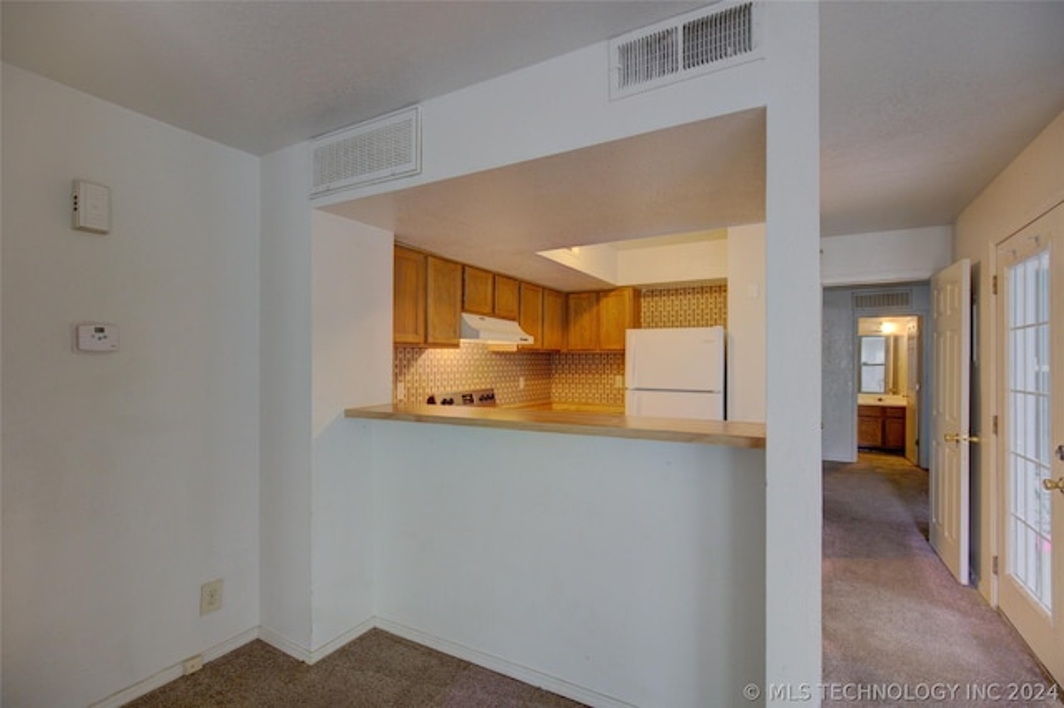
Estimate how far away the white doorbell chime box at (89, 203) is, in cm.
184.4
